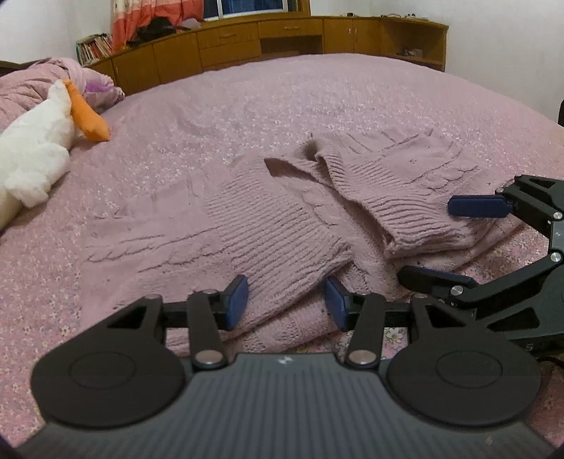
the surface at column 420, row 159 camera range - 11.1 inches.
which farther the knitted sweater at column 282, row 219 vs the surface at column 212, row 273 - The knitted sweater at column 282, row 219.
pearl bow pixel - No pearl bow visible.
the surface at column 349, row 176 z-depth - 8.8 inches.
